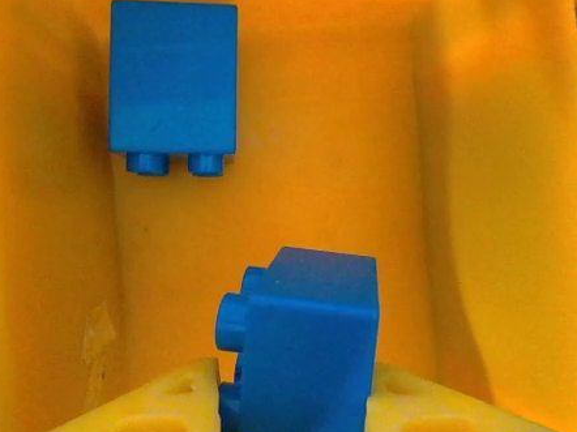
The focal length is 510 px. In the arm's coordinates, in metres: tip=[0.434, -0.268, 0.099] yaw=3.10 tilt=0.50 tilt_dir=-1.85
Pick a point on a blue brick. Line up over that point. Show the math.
Blue brick: at (302, 386)
Spot straight below the gripper: (291, 392)
Error right in the image ≈ -0.001 m
Error up in the image ≈ 0.007 m
Image right, in the arm's axes = (cos(yaw), sin(yaw)) = (cos(3.10), sin(3.10)) = (-0.999, 0.042)
Image up, in the arm's axes = (-sin(yaw), cos(yaw)) = (-0.042, -0.999)
Move = error right × image right + error up × image up = -0.001 × (-0.999, 0.042) + 0.007 × (-0.042, -0.999) = (0.001, -0.007) m
Target = tip + move = (0.434, -0.268) + (0.001, -0.007) = (0.435, -0.275) m
Length of the move = √(0.001² + (-0.007)²) = 0.007 m
Lined up before the move (within 0.02 m)? 0.007 < 0.02, so yes
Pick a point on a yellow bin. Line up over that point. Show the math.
Yellow bin: at (8, 277)
Spot straight below the gripper: (291, 392)
Error right in the image ≈ -0.048 m
Error up in the image ≈ 0.022 m
Image right, in the arm's axes = (cos(yaw), sin(yaw)) = (cos(3.10), sin(3.10)) = (-0.999, 0.042)
Image up, in the arm's axes = (-sin(yaw), cos(yaw)) = (-0.042, -0.999)
Move = error right × image right + error up × image up = -0.048 × (-0.999, 0.042) + 0.022 × (-0.042, -0.999) = (0.047, -0.024) m
Target = tip + move = (0.434, -0.268) + (0.047, -0.024) = (0.481, -0.292) m
Length of the move = √(0.047² + (-0.024)²) = 0.053 m
Lined up before the move (within 0.02 m)? 0.053 ≥ 0.02, so no
